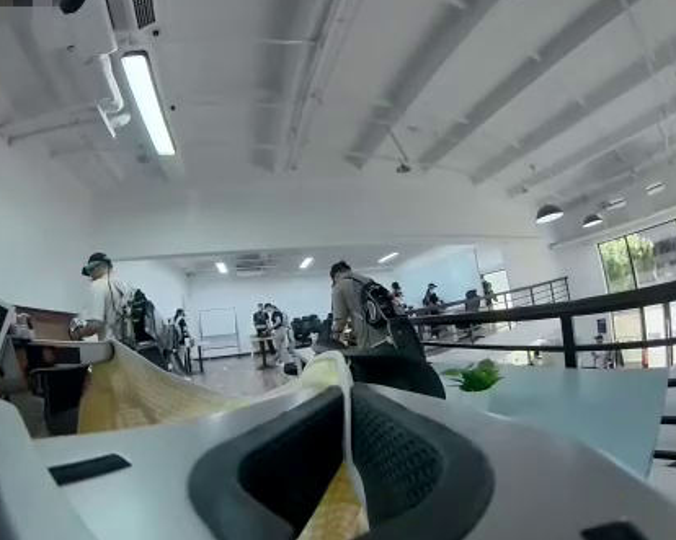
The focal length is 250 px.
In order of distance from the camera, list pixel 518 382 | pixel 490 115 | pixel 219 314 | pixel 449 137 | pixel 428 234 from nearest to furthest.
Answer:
pixel 518 382 < pixel 490 115 < pixel 449 137 < pixel 428 234 < pixel 219 314

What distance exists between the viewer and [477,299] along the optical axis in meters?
4.53

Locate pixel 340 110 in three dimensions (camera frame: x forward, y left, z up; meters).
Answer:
(2.904, -0.015, 2.092)

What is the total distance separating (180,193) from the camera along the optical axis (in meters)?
3.27

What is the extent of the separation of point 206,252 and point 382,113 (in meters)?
3.14

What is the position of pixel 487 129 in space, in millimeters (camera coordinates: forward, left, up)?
(3497, -2548, 2421)

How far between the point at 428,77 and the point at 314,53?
134.7 centimetres

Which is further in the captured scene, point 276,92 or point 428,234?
point 428,234

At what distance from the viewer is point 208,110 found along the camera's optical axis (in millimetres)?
2343

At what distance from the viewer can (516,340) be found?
4.63m

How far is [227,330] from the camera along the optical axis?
6.18 m

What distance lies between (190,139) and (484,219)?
5.67m

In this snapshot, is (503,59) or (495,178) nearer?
(503,59)

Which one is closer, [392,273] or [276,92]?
[276,92]

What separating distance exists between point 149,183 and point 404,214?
4.23 meters

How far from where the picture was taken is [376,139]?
133.89 inches

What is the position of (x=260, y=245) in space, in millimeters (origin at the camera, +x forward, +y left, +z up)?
(3552, 1137, 356)

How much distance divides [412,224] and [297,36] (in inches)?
135.49

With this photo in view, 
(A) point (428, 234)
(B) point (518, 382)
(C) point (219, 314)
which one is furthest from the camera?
(C) point (219, 314)

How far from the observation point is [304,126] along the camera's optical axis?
9.072 ft

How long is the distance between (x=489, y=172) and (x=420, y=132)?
6.927ft

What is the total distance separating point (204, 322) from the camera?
19.851 feet

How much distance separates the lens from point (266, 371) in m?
5.12
